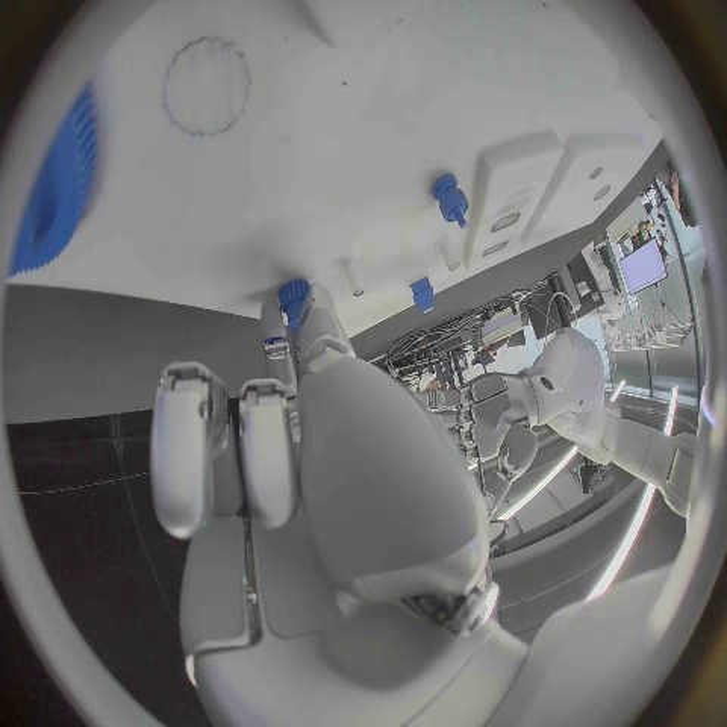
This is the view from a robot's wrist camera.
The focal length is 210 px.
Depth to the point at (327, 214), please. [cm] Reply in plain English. Relative to the camera, the point at (327, 214) sits at a depth of 8.4 centimetres.
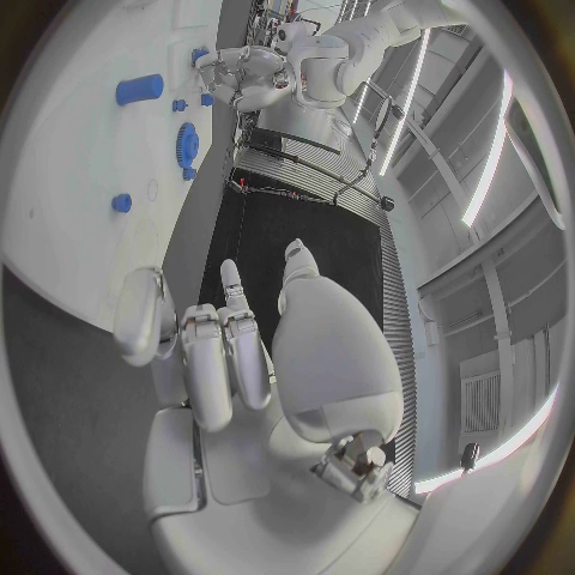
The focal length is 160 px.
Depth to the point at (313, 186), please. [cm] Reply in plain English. Relative to the camera, the point at (313, 186) sits at a depth of 120.8 centimetres.
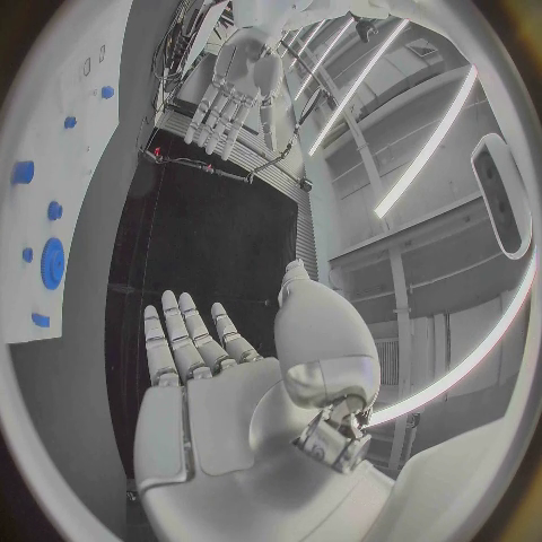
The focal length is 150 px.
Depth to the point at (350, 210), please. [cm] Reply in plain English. Relative to the camera, the point at (350, 210) sits at a depth of 255.6 centimetres.
